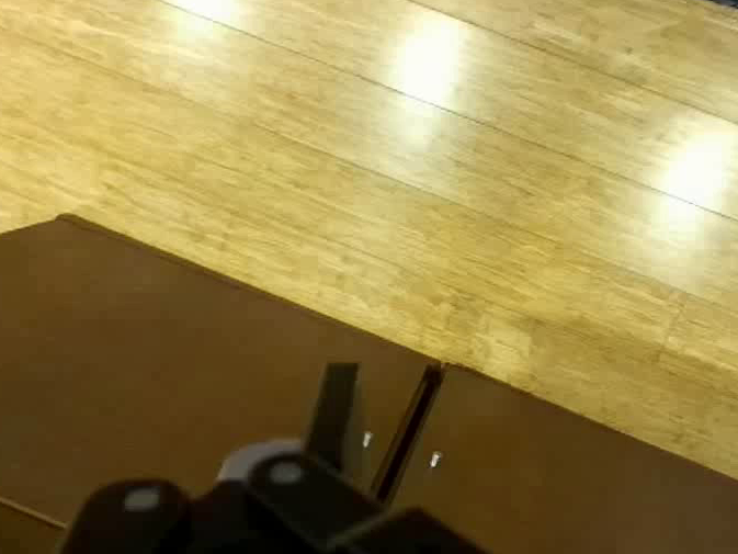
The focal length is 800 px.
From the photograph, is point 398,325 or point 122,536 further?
point 398,325

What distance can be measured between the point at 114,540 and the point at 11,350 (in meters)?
1.021

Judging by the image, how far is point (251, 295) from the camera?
146.5 centimetres

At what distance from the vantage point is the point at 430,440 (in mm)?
1131

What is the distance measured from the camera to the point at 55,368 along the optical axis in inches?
40.23

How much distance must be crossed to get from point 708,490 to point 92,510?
1.376 metres

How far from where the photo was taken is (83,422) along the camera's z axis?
92.4 centimetres

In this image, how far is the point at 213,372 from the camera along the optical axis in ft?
3.710

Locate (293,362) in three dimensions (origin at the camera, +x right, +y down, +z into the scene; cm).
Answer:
(-11.5, 13.2, 124.4)

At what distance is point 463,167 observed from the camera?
1.367m

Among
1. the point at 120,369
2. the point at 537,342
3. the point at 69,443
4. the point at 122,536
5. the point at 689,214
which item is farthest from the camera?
the point at 537,342

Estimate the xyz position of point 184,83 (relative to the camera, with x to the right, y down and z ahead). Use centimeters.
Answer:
(-31.7, -33.4, 143.8)

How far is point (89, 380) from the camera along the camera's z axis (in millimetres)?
1017

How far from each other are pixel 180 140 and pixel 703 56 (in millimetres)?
892

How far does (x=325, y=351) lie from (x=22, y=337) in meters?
0.452

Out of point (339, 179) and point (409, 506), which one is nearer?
point (409, 506)

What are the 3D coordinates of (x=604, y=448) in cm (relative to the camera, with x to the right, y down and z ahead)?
(39.7, 28.9, 132.0)

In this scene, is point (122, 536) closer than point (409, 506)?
Yes

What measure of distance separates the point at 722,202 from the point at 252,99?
810mm

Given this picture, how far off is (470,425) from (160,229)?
69.1 centimetres

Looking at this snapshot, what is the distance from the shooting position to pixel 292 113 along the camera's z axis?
4.625 ft

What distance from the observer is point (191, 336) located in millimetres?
1218

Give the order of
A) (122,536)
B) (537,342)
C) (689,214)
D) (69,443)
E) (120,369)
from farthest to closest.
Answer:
(537,342), (689,214), (120,369), (69,443), (122,536)
